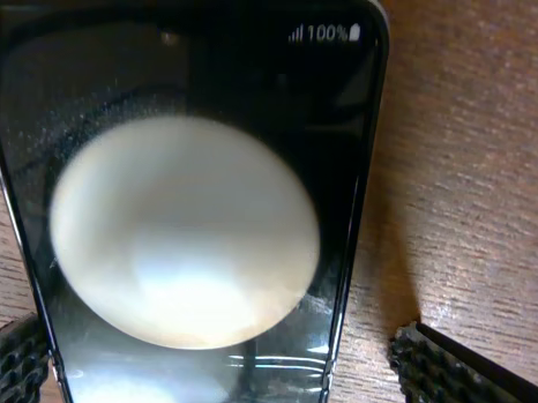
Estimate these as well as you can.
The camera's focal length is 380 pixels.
To bring the fingertips to the phone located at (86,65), the gripper must move 2.6 centimeters left, 6.6 centimeters up and 0.2 centimeters forward.
